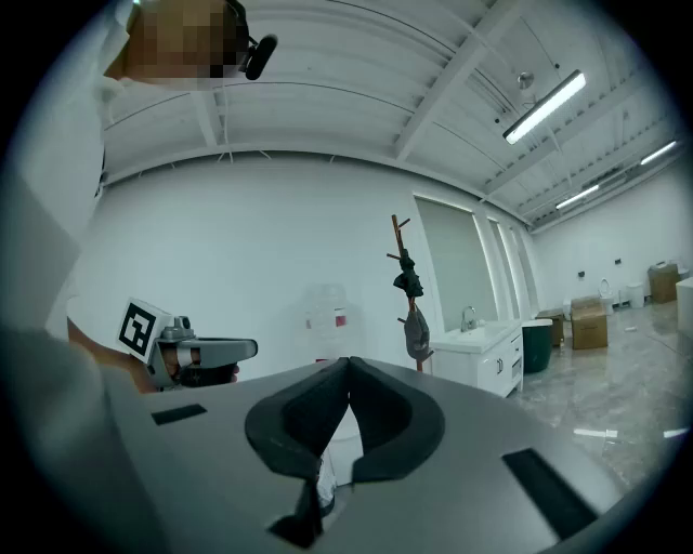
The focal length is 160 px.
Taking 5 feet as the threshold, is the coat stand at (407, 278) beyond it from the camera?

No

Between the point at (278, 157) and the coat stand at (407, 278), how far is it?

I'd say 5.5 feet.

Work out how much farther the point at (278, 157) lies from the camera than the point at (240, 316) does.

The point at (278, 157) is farther by 1.2 feet.

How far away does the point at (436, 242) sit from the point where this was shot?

The camera is 6.3 feet from the point at (436, 242).

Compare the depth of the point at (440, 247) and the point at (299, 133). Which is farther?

Looks like the point at (440, 247).

